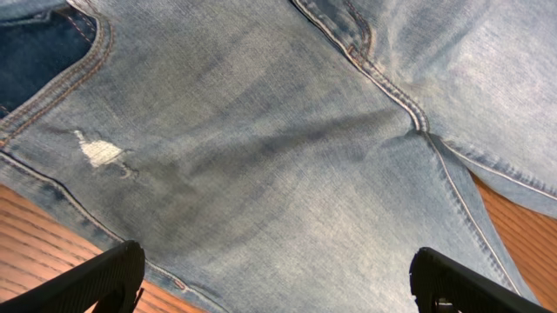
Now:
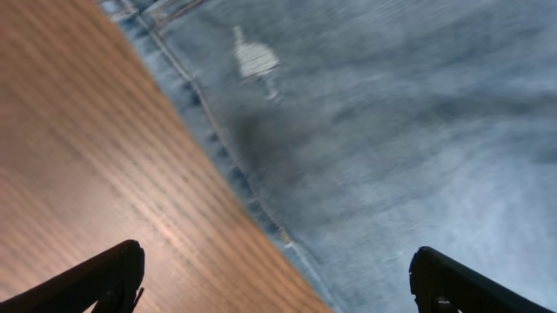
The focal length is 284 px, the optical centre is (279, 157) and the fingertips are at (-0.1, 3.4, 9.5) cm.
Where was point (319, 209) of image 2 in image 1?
[202, 250]
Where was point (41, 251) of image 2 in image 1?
out of view
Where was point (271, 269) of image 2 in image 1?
out of view
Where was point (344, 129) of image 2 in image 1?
[198, 182]
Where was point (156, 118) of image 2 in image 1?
[25, 220]
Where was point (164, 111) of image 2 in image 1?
[32, 211]
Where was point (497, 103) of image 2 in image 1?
[302, 135]
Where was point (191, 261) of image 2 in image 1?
out of view
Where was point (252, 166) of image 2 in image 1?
[129, 234]
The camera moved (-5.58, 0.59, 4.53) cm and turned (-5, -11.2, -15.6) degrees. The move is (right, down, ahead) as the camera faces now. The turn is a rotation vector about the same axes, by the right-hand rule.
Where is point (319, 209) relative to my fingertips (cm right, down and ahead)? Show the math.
Match in image 1: (202, 250)
Lens distortion: small
Corrected for the turn = (202, 250) rotated by (5, 11.2, 15.6) degrees = (242, 205)
Disparity in x = 242 − 319 = -77 px
Pixels from centre = 242 − 279 = -37 px
Depth = (focal length × move right − pixels from centre × move ahead) / disparity = (284 × (-5.58) − (-37) × 4.53) / (-77) = (-1584.72 − (-167.61)) / (-77) = -1417.11 / (-77) = 18.4 cm
Right of the camera = (x − centre x) × depth / focal length = (319 − 279) × 18.4 / 284 = 2.6 cm
Down from the camera = (y − centre y) × depth / focal length = (209 − 157) × 18.4 / 284 = 3.4 cm
From the fingertips = (right, down, depth) − fingertips = (2.6, 3.4, 18.4) − (-0.1, 3.4, 9.5) = (2.7, 0.0, 8.9) cm
Between the fingers? no
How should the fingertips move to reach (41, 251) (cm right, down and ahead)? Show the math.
Match in image 1: out of view, so can't triangulate
Estimated depth ≈ 17.2 cm
Right of the camera ≈ -14.6 cm
Down from the camera ≈ 5.8 cm
From the fingertips = (right, down, depth) − fingertips = (-14.6, 5.8, 17.2) − (-0.1, 3.4, 9.5) = (-14.5, 2.4, 7.7) cm
Between the fingers? no
